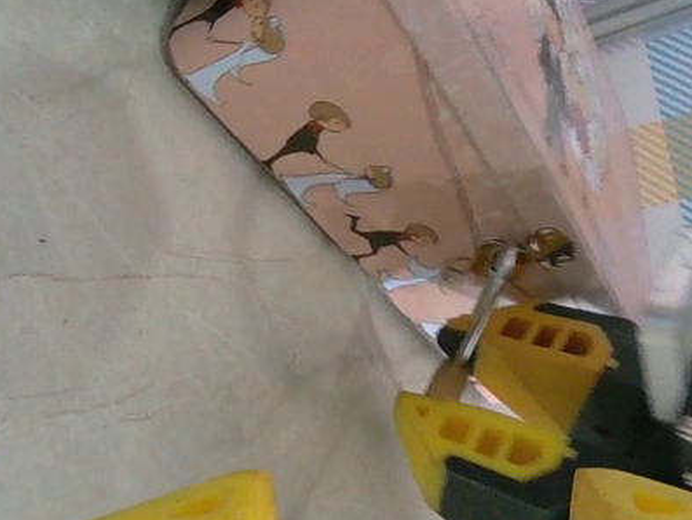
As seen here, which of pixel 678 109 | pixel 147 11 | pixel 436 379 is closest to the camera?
pixel 147 11

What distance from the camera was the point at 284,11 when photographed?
0.609ft

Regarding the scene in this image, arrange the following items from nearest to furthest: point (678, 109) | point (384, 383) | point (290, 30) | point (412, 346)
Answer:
point (290, 30) < point (384, 383) < point (412, 346) < point (678, 109)

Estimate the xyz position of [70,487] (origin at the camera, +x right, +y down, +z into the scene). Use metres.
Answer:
(-0.062, 0.051, 0.162)

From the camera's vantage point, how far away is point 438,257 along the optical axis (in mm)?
251

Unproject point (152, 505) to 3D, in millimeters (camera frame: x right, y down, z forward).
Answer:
(-22, 28, 80)

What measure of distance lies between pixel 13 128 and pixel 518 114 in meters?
0.134

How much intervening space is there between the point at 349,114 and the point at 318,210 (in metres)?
0.047

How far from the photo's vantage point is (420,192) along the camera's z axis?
22.5 cm

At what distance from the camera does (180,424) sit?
19.1 centimetres

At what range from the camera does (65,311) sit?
170mm

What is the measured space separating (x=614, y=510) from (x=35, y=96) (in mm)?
161

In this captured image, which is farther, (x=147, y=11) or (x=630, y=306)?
(x=630, y=306)

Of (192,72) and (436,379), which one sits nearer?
(192,72)

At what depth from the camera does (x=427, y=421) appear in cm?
22.3

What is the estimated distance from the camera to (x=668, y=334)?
14.5 cm

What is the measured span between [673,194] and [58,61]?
0.621m

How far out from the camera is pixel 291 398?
22.9cm

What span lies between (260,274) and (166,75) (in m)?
0.068

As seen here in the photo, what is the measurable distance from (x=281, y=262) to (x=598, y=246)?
0.381 ft

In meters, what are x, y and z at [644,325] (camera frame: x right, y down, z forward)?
(0.068, 0.015, 0.150)

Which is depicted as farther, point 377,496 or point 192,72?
point 377,496

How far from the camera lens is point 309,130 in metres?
0.215
